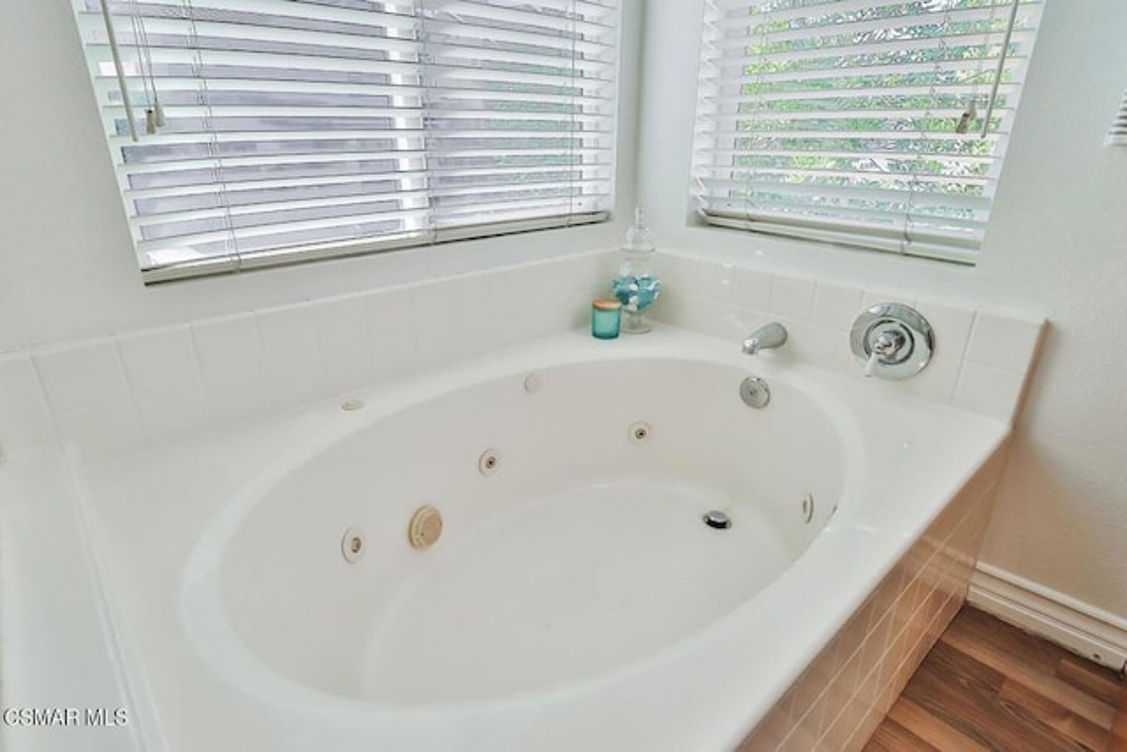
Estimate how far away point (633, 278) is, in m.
1.756
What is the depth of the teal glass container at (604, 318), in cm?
169.5
